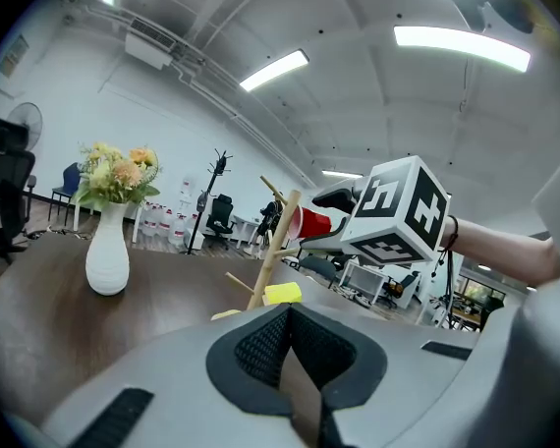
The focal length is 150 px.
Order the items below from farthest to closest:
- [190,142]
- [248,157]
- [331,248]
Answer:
[248,157]
[190,142]
[331,248]

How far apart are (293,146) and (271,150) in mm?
996

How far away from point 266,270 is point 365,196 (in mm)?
207

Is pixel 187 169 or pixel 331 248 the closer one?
pixel 331 248

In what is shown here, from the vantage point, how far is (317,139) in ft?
12.703

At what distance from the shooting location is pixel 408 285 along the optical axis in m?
2.762

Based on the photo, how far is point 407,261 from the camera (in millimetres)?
109

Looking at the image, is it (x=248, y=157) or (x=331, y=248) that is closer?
(x=331, y=248)

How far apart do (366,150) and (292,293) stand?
442.3cm

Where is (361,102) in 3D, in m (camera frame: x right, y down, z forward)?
(1.516, -2.354, 2.171)

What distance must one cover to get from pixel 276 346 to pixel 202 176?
3.455 meters

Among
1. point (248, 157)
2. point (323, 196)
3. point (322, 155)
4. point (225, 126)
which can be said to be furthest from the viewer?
point (322, 155)

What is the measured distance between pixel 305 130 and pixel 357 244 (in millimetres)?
4473

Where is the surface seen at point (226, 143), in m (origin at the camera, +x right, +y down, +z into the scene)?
(-1.224, -1.826, 3.082)

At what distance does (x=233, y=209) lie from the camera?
3.664m

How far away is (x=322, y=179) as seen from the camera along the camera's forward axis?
5.353m

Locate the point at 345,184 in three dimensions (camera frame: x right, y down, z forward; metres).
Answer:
(0.101, -0.063, 0.215)

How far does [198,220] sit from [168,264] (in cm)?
185.4

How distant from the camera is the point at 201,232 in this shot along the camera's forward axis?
10.152 ft

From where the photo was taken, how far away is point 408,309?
2.819m

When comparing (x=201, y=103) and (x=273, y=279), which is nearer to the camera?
(x=273, y=279)

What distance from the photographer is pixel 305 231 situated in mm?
257

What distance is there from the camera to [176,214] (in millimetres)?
2452
